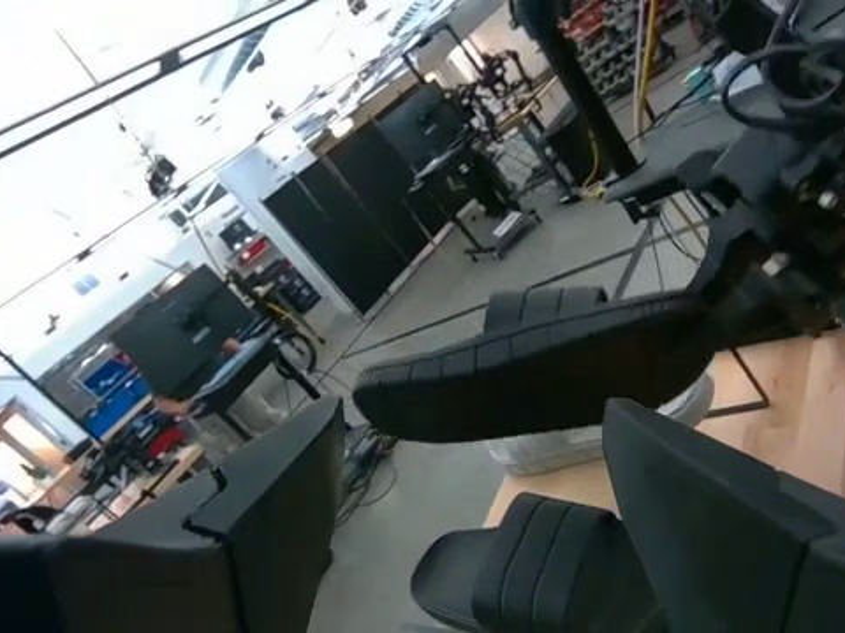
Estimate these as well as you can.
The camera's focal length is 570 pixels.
> The textured footbed at (521, 380): how far in front of the fingers, along the direction the hand points, in centimeters?
Approximately 24.5 centimetres
> Need the left-right offset of the textured footbed at (521, 380) wrt the fingertips. Measure in centimeters.
Right by 5.3 centimetres
